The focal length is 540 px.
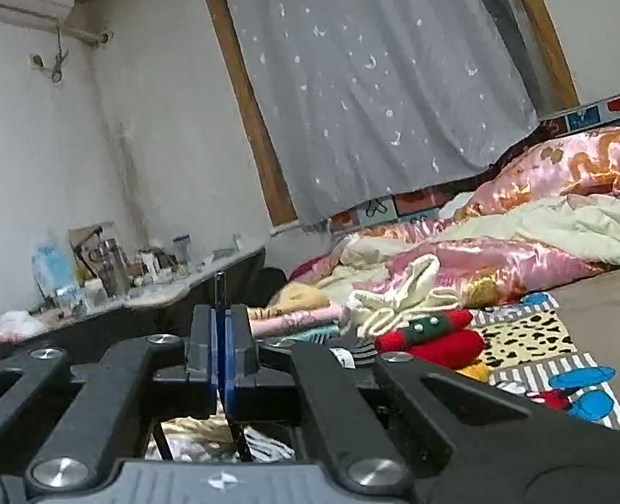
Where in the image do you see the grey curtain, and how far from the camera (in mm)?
(369, 29), 2253 mm

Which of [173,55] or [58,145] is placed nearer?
[58,145]

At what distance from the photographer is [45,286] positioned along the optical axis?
1977 mm

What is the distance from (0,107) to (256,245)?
1.392 meters

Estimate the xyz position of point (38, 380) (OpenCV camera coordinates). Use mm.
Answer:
(-43, 22, 77)

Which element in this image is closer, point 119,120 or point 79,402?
point 79,402

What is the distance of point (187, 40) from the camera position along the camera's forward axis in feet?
8.337

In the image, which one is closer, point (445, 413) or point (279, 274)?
point (445, 413)

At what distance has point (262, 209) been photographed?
8.578 ft

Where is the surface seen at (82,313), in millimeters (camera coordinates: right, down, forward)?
(-831, 243, 1852)

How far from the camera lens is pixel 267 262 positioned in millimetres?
2649

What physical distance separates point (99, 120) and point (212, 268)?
1096mm

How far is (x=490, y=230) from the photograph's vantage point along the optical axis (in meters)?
1.466

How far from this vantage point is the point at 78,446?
0.060 m

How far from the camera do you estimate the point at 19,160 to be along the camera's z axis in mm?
2036

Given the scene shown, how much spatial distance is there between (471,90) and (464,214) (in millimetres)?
738

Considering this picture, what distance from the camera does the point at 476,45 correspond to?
2.109m

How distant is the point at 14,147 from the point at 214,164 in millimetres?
1003
